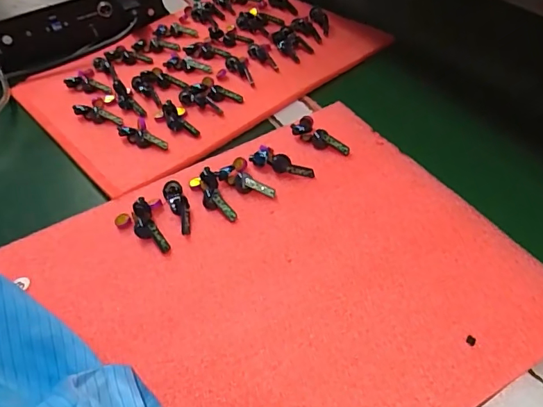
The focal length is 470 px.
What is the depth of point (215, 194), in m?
0.35
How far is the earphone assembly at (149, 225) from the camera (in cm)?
34.7
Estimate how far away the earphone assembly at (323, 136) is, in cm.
39.9
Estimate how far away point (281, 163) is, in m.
0.38
